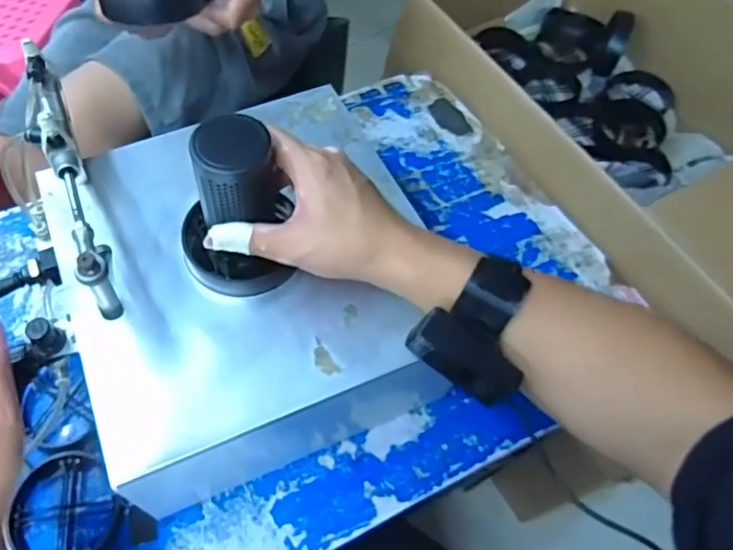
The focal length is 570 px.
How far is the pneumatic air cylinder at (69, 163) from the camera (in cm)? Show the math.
Endpoints: (23, 39), (108, 320)
Physical size: about 23.9 cm
Size in the image = sqrt((108 - 23)^2 + (320 - 39)^2) = 294 px
Distance from the camera = focal length * physical size / size in the image = 570 * 23.9 / 294 = 46.3 cm
